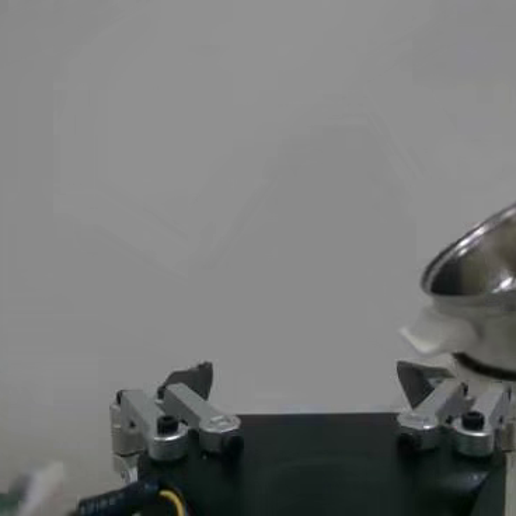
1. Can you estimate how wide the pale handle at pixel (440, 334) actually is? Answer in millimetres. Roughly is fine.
40mm
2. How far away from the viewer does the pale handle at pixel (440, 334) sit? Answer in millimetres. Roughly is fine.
378mm
